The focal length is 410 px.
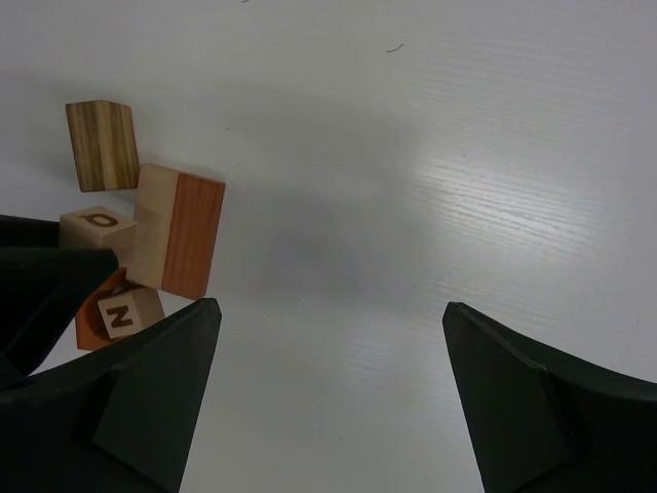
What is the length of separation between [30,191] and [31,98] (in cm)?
7.1

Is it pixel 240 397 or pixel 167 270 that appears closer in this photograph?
pixel 167 270

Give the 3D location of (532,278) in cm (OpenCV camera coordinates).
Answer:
(13.5, 1.9, 27.6)

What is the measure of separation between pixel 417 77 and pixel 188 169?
0.569 ft

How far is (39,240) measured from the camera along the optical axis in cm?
22.5

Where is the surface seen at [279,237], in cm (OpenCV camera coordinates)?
(-4.1, -1.0, 29.6)

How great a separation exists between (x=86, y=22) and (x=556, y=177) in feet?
1.126

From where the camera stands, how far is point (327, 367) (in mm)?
310

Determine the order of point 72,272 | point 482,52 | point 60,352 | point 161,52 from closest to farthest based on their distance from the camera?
1. point 72,272
2. point 482,52
3. point 161,52
4. point 60,352

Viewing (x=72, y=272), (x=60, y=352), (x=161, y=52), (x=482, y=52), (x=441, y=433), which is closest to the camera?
(x=72, y=272)

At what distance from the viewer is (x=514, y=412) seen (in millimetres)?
90

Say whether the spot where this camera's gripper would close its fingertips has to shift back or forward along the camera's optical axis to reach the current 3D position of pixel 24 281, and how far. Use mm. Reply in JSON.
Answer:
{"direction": "forward", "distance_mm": 33}

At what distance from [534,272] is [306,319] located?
0.165 m

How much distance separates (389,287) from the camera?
291mm

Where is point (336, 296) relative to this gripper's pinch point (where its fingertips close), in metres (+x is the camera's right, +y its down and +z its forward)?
(0.003, 0.011, 0.149)

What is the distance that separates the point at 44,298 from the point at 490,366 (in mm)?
202

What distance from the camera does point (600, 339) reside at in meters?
0.277

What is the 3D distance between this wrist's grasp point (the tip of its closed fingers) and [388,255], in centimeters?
14.5

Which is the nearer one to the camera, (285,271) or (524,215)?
(524,215)

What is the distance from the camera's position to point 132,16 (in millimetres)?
280

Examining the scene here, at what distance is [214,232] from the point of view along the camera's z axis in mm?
296

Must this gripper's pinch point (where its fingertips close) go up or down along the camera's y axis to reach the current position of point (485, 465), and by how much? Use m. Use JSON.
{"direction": "down", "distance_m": 0.036}

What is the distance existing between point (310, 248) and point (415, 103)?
0.400ft

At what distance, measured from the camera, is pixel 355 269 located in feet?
0.959

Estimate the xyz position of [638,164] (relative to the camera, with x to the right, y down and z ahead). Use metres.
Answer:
(0.192, -0.055, 0.254)

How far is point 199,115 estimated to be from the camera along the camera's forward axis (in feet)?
0.941

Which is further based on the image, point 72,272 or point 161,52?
point 161,52
